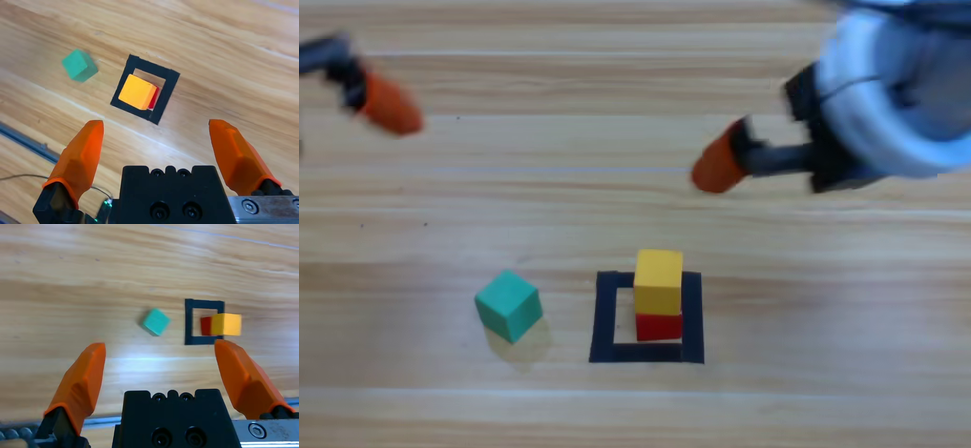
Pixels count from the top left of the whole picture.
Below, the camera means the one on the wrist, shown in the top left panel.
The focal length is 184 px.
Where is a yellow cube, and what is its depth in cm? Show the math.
Location: (137, 92)
Edge pixels: (131, 105), (143, 80)
Apparent size = sqrt((143 - 131)**2 + (105 - 80)**2) = 28 px
Real size ~ 3.9 cm
Depth = focal length * real size / apparent size = 184 * 3.9 / 28 = 25.6 cm
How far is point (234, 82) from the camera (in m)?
0.310
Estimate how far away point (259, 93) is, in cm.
30.3
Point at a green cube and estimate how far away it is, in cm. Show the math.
Location: (77, 65)
Edge pixels: (70, 53), (88, 78)
Apparent size = sqrt((88 - 70)**2 + (78 - 53)**2) = 31 px
Real size ~ 5.4 cm
Depth = focal length * real size / apparent size = 184 * 5.4 / 31 = 32.1 cm
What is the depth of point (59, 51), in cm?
37.6
